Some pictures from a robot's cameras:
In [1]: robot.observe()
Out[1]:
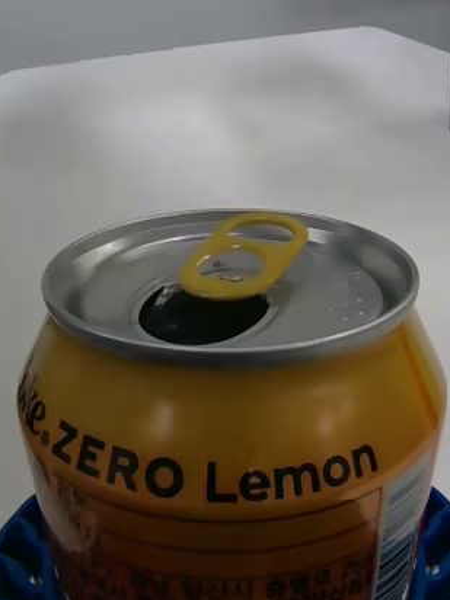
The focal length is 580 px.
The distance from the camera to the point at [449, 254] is 34.7 cm.
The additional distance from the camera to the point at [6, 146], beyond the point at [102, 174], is 8.9 cm.
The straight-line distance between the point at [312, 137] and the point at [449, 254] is 24.1 cm.
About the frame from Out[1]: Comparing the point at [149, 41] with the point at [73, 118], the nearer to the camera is the point at [73, 118].
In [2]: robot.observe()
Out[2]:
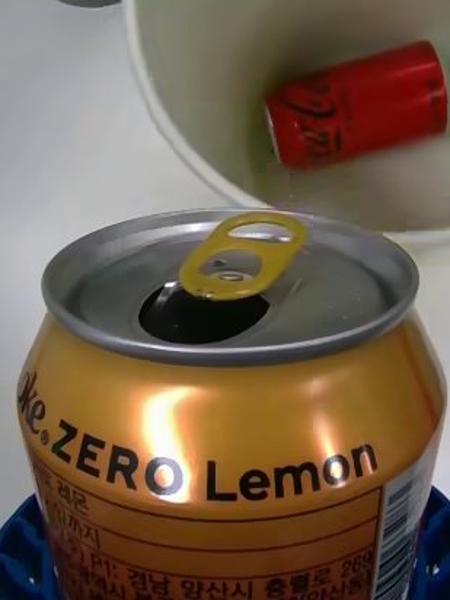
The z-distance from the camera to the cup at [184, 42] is 27.0 cm.
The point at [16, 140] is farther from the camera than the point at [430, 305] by 8.6 cm.
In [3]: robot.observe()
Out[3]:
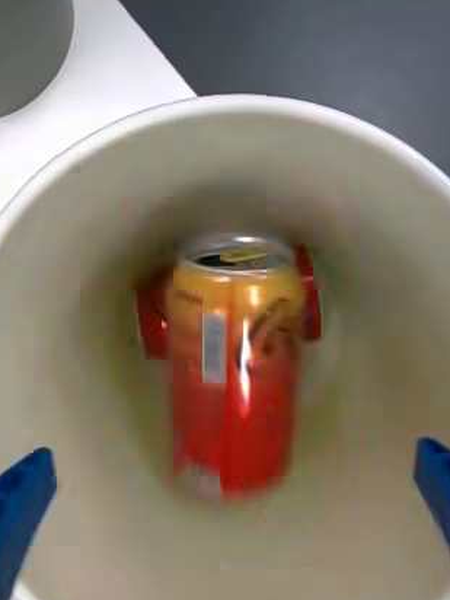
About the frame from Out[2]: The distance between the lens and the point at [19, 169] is 49.8 cm.
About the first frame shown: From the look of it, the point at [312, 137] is 54.4 cm from the camera.
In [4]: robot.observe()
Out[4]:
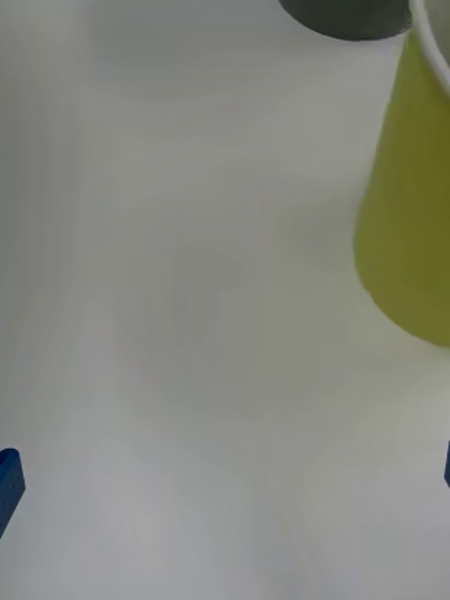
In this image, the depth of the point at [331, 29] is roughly 54.1 cm.
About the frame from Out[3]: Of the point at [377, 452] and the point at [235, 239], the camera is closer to the point at [377, 452].
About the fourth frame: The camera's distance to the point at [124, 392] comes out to 40.8 cm.
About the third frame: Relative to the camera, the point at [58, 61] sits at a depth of 42.1 cm.
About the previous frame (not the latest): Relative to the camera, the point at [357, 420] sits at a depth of 33.2 cm.
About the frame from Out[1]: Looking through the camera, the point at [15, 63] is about 157.8 cm away.
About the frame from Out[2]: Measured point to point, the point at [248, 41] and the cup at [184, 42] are 8.1 cm apart.
